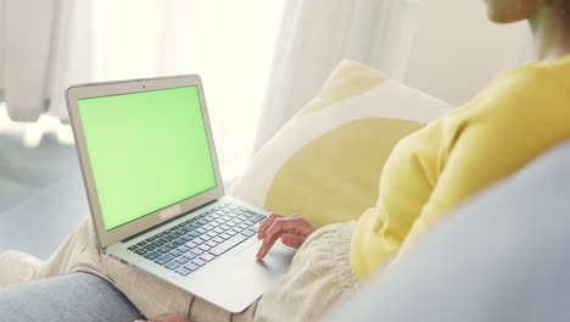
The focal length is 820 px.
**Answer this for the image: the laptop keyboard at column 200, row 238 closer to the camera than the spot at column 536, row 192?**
Nope.

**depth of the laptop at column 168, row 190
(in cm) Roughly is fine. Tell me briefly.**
126 cm from the camera.

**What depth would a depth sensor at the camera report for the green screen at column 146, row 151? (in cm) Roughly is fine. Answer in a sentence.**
That's 123 cm.

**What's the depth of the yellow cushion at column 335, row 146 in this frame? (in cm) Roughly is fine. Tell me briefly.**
Close to 139 cm.

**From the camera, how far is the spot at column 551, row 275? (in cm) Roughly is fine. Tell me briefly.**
About 58 cm.

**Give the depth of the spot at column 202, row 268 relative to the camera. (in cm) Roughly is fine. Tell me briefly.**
Looks like 113 cm.

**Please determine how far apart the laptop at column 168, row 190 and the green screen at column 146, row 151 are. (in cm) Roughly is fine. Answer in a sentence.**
It's about 7 cm.

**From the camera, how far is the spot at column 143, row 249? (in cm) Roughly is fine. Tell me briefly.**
Around 116 cm.

